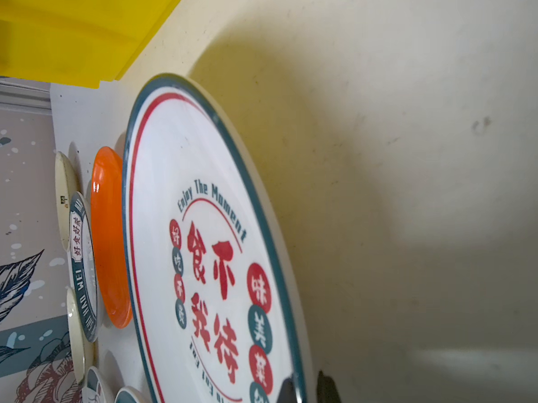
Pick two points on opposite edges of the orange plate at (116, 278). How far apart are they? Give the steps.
Real span ≈ 15.5 cm
Edge pixels: (103, 147), (115, 325)
Span in the image = √((115 − 103)² + (325 − 147)²) = 178 px
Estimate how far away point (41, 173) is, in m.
0.695
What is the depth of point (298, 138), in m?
0.113
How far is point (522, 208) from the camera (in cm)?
6.6
